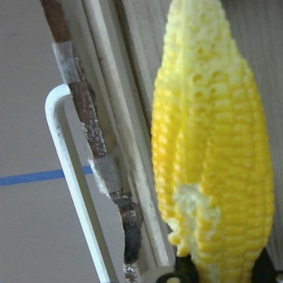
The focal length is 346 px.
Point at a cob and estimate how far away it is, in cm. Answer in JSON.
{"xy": [211, 171], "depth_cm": 11.7}
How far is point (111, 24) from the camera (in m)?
0.18
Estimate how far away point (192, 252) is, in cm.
12.5
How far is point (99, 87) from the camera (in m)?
0.18
